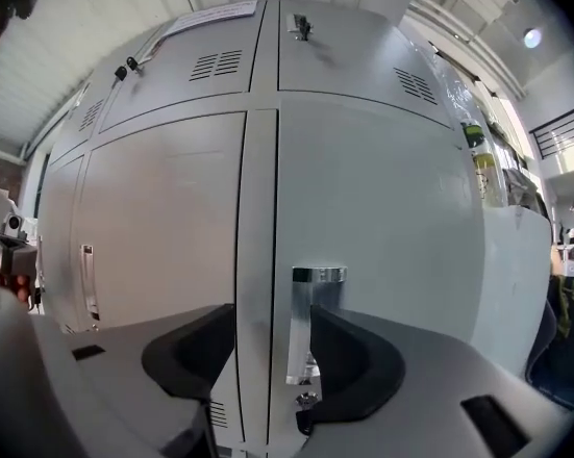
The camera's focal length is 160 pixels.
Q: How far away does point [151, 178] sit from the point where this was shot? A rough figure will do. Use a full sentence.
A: From the viewpoint of this photo, point [151, 178] is 0.13 meters away.
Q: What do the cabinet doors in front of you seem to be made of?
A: Painted metal
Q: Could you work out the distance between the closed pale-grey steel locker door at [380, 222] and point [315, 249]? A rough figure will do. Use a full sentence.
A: Between the closed pale-grey steel locker door at [380, 222] and point [315, 249], the distance is 0.06 meters.
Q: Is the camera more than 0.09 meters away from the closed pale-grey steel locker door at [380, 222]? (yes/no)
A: yes
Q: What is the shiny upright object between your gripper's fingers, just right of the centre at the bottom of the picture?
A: It is a metal handle on a cabinet door.
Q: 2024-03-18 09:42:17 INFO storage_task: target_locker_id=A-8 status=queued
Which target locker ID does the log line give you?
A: Locker A-8
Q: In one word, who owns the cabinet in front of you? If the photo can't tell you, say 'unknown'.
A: Unknown
